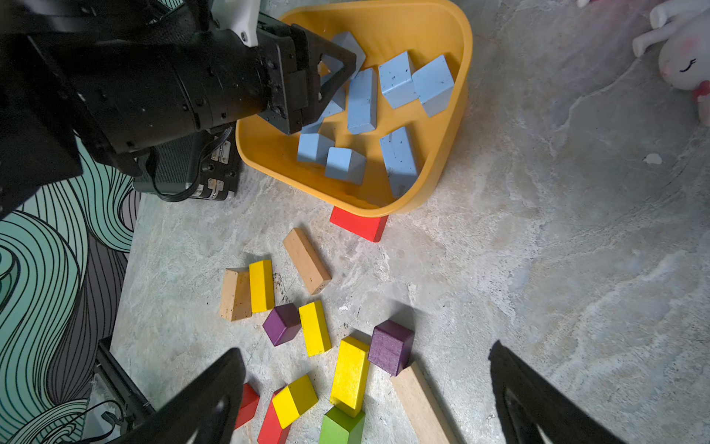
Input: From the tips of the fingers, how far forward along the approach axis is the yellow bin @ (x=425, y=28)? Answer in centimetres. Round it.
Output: ~20 cm
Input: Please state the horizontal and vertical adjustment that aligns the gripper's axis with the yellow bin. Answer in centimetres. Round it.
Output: right: 5 cm, up: 13 cm
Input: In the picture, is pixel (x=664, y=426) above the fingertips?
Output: no
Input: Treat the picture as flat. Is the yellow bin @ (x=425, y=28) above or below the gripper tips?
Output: above
